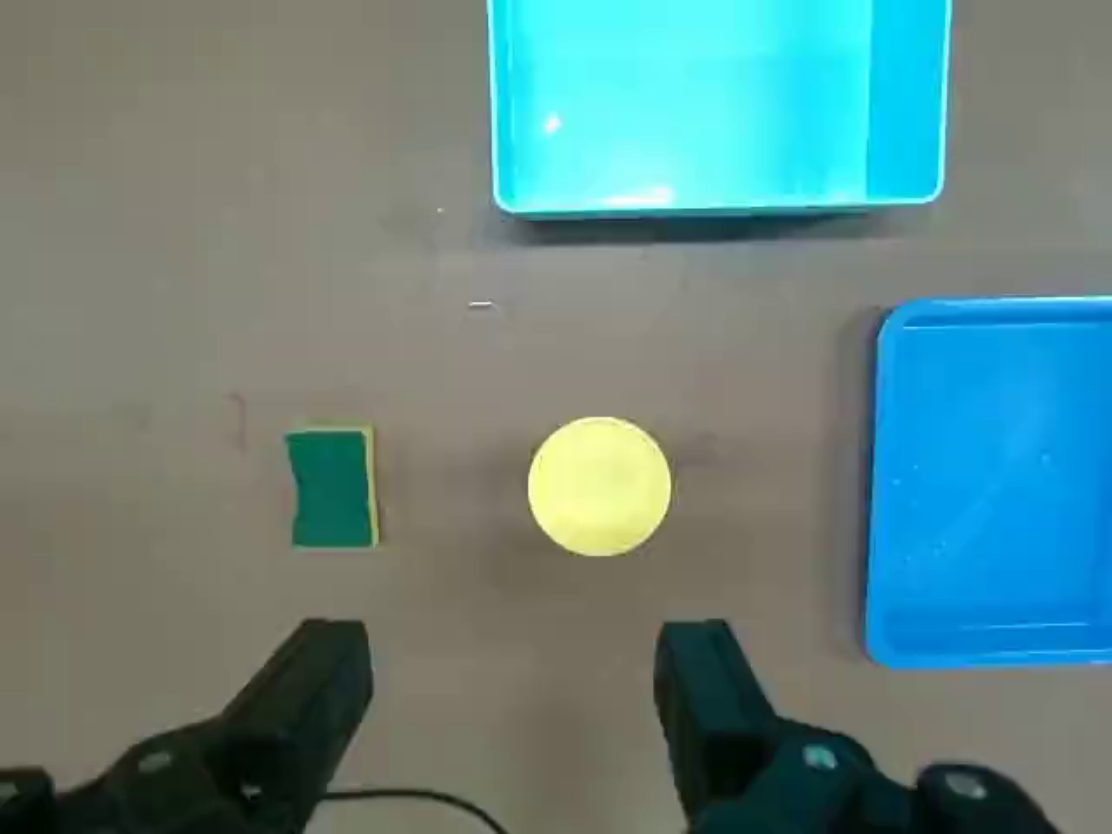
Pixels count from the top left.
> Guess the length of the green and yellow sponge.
I'd guess 10.5 cm.
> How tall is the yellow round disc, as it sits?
Its top is 4.2 cm up.
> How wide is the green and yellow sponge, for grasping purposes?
Approximately 6.6 cm.
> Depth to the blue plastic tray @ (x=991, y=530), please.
About 61.7 cm.
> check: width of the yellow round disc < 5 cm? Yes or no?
no
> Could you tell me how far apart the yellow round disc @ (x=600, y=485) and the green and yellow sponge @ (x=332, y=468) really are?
Just about 23.4 cm.
